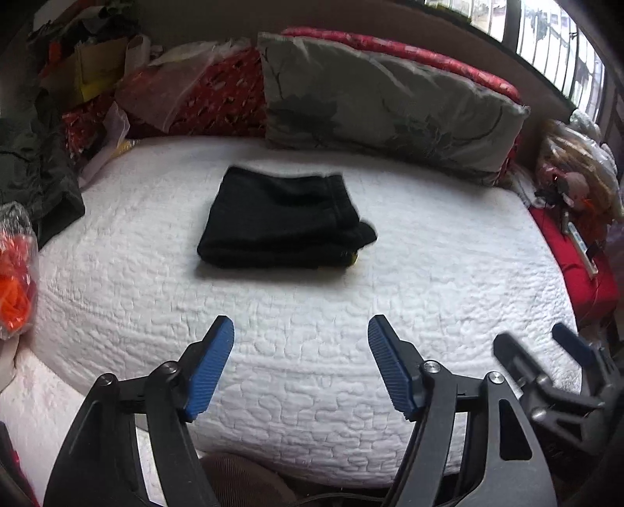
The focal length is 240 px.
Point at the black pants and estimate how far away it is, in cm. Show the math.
Location: (281, 220)
Edge pixels: (208, 215), (374, 227)
Apparent size = √((374 − 208)² + (227 − 215)²) = 166 px
Actual size ≈ 19.8 cm
Distance from the camera = focal length × actual size / apparent size = 240 × 19.8 / 166 = 28.6 cm
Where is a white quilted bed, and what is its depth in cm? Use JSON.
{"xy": [449, 250], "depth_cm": 33.0}
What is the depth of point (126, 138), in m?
0.525
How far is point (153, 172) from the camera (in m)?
0.422
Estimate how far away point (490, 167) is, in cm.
45.2
